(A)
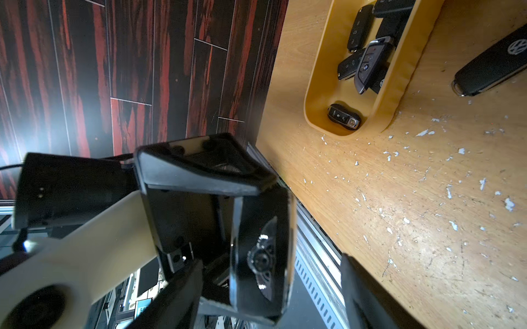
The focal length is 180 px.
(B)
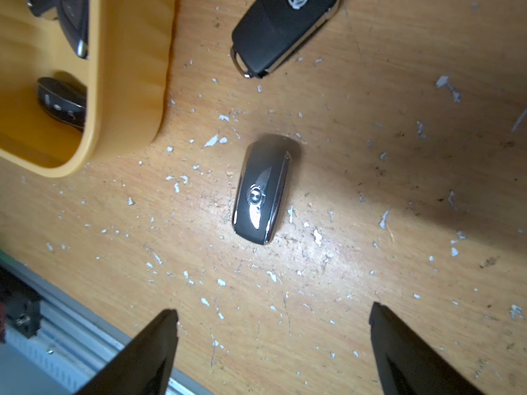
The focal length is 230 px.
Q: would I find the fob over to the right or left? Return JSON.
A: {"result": "left"}
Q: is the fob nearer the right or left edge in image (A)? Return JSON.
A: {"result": "right"}
